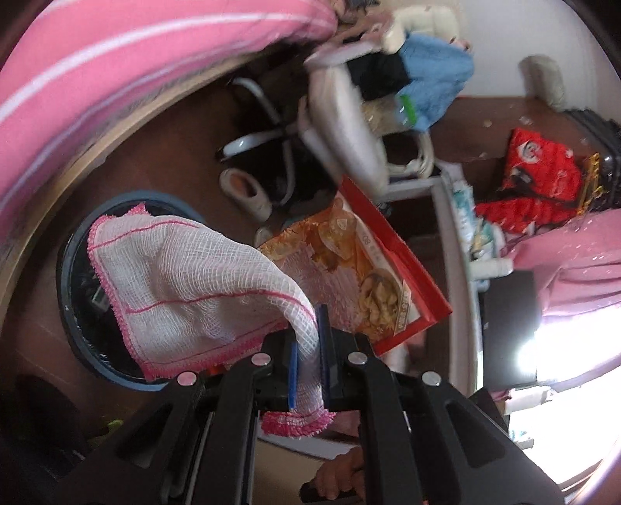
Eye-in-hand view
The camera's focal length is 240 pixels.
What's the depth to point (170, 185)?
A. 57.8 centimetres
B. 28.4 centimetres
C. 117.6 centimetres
A
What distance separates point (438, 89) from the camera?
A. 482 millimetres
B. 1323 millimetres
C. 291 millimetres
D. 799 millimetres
D
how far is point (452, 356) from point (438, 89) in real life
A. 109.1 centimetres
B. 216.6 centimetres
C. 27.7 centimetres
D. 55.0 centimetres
A
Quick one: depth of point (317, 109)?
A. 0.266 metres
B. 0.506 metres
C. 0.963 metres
B
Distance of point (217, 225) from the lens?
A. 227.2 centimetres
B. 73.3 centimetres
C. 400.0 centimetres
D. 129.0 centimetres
B
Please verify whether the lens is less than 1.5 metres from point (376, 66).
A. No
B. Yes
B
